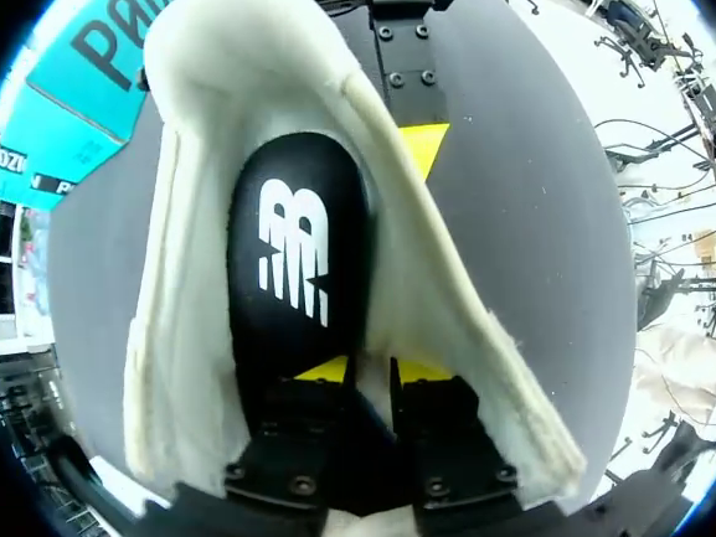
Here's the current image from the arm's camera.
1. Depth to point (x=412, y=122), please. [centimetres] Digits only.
8.2
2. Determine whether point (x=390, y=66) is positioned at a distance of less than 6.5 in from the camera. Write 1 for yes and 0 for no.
1
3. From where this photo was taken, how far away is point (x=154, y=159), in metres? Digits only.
0.150
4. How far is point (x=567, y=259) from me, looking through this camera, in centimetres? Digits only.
12.9
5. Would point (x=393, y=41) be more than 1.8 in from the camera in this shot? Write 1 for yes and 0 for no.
1
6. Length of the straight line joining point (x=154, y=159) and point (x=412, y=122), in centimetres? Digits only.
20.0
